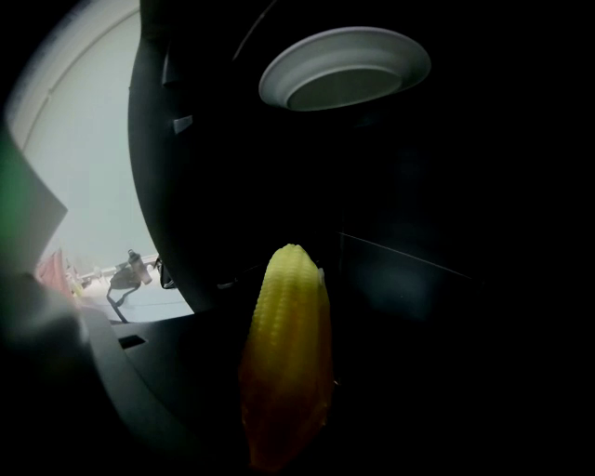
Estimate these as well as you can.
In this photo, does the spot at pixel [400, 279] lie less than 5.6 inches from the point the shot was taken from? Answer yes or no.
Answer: No
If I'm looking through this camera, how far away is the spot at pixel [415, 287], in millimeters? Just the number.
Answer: 204
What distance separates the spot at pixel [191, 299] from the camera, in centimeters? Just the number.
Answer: 15.6
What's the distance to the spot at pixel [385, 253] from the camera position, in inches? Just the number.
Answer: 9.3
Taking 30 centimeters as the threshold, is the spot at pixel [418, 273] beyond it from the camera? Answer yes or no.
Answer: No
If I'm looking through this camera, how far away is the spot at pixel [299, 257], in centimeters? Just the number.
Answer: 11.1
